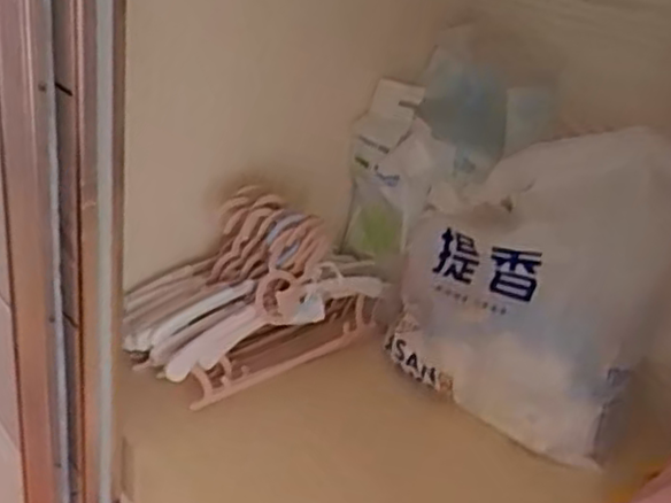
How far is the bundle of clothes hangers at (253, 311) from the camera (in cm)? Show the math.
Edge pixels: (157, 375), (321, 221)
True size ≈ 23.0 cm
Size in pixels = sqrt((321 - 157)^2 + (375 - 221)^2) = 225 px
Focal length ≈ 830 px
Depth = focal length * true size / size in pixels = 830 * 23.0 / 225 = 84.8 cm
